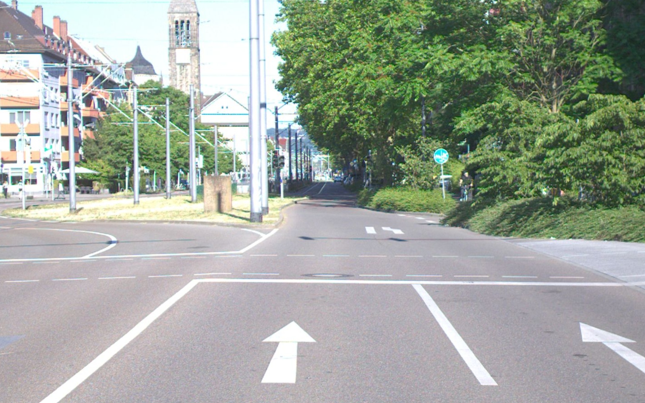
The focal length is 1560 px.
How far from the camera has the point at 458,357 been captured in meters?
13.1

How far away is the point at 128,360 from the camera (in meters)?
12.6

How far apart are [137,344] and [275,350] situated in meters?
1.34

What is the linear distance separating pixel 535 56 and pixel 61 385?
57942 millimetres

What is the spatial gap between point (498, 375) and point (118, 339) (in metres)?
4.05

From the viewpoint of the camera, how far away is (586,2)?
227ft

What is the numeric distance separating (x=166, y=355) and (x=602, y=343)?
13.4 feet

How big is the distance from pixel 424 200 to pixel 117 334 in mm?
50142

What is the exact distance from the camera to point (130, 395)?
1076cm

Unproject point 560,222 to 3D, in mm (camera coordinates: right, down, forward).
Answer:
(5757, 514, 37543)

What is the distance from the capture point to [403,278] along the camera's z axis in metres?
22.1

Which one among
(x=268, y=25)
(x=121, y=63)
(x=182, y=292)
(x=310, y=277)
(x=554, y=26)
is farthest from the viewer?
(x=121, y=63)

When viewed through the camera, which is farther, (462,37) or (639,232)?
(462,37)

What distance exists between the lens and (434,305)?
17.9 m

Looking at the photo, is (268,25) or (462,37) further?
(462,37)

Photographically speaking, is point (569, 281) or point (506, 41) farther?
point (506, 41)

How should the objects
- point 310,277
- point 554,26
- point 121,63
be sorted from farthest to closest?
point 121,63, point 554,26, point 310,277

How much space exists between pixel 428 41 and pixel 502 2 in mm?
3668

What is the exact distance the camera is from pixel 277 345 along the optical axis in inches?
551

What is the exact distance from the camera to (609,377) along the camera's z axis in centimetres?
1194

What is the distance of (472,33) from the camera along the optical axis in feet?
231

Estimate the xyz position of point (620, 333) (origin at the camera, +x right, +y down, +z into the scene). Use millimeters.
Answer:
(2916, 1280, 15187)

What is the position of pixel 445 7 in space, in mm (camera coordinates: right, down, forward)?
(5199, -8161, 65735)
